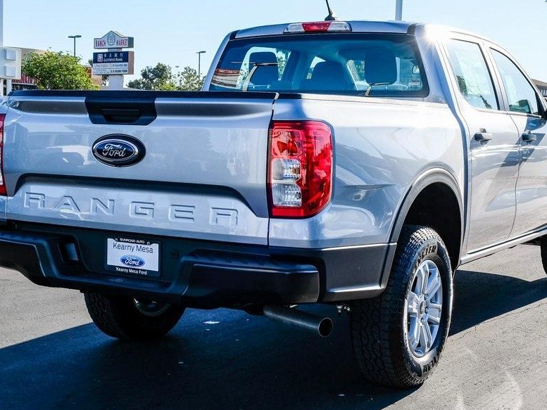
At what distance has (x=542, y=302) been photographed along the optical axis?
21.5ft

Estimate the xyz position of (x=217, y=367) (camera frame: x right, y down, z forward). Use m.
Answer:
(-0.31, 0.91, 4.84)

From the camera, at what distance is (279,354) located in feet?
16.8

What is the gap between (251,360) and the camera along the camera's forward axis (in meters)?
5.00

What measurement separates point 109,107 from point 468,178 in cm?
215

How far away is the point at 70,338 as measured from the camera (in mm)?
5415

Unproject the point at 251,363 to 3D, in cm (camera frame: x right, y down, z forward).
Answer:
(-12, 91, 494)

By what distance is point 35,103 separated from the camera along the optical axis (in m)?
4.29

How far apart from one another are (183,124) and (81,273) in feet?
3.06

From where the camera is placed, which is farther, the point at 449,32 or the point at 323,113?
the point at 449,32

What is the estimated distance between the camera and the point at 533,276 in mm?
7602

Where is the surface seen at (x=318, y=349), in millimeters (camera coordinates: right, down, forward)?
(275, 886, 5265)

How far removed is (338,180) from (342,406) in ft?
4.00

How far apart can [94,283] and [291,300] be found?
101cm

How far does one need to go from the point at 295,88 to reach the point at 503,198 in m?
1.53

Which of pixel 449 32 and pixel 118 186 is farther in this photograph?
pixel 449 32

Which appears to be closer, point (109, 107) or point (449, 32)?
point (109, 107)

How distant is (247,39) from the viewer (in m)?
6.00

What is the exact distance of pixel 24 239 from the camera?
420 cm

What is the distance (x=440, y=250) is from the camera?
181 inches

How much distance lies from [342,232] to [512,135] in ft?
7.80
